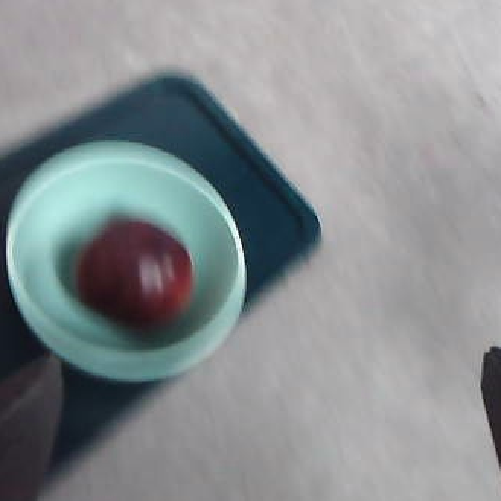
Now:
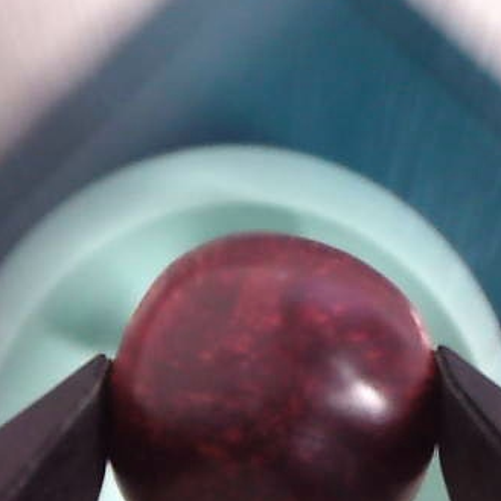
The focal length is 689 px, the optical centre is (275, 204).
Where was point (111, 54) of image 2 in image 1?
[82, 118]
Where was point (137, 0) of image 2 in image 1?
[99, 98]
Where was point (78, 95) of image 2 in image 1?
[62, 133]
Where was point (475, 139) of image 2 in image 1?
[258, 193]
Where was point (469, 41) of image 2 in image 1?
[261, 149]
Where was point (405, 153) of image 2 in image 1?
[223, 192]
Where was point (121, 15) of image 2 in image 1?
[89, 103]
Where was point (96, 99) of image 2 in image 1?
[71, 137]
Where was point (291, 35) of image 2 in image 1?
[174, 129]
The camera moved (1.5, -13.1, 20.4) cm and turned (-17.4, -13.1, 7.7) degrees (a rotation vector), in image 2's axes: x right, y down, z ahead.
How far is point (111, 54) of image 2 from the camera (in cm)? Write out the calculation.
Match in image 1: (82, 118)
Lens distortion: small
Without the rotation = (82, 118) rotated by (17.4, 13.1, -7.7) degrees = (211, -84)
Disparity in y = -84 - 54 = -138 px
Pixels from centre = -84 - 204 = -288 px
Depth = (focal length · move down - pixels from centre · move ahead) / disparity = (689 · (-13.1) - (-288) · 20.4) / (-138) = (-9025.9 - (-5875.2)) / (-138) = -3150.7 / (-138) = 22.8 cm
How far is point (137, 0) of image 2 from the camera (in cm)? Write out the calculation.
Match in image 1: (99, 98)
Lens distortion: small
Without the rotation = (99, 98) rotated by (17.4, 13.1, -7.7) degrees = (224, -110)
Disparity in y = -110 - 0 = -110 px
Pixels from centre = -110 - 204 = -314 px
Depth = (focal length · move down - pixels from centre · move ahead) / disparity = (689 · (-13.1) - (-314) · 20.4) / (-110) = (-9025.9 - (-6405.6)) / (-110) = -2620.3 / (-110) = 23.8 cm
